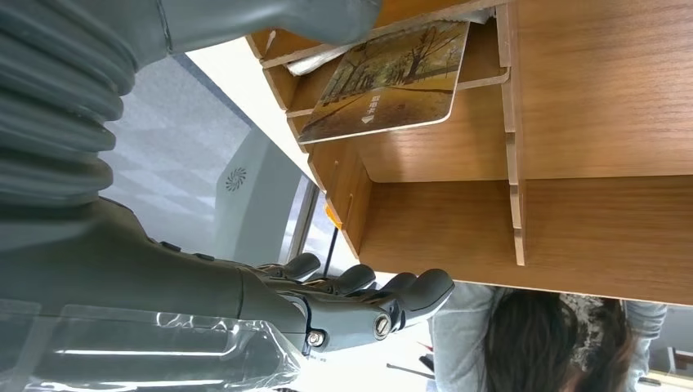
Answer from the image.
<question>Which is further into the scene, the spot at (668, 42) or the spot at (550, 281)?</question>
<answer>Given the spot at (668, 42) and the spot at (550, 281), the farther one from the lens is the spot at (550, 281).</answer>
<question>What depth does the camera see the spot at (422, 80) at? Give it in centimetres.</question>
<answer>In camera coordinates, the spot at (422, 80) has a depth of 11.2 cm.</answer>
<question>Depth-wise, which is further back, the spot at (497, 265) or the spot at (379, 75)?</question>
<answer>As for the spot at (497, 265) and the spot at (379, 75), the farther away is the spot at (497, 265).</answer>
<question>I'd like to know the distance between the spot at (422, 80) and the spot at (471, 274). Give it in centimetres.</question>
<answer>The estimated distance from the spot at (471, 274) to the spot at (422, 80) is 11.7 cm.</answer>
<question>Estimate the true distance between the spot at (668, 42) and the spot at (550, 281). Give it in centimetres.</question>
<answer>The direct distance between the spot at (668, 42) and the spot at (550, 281) works out to 10.7 cm.</answer>
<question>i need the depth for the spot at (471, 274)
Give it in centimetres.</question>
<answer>Measured from the camera, the spot at (471, 274) is 18.8 cm away.</answer>
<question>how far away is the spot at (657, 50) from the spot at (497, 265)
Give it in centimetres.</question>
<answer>The distance from the spot at (497, 265) to the spot at (657, 50) is 11.2 cm.</answer>
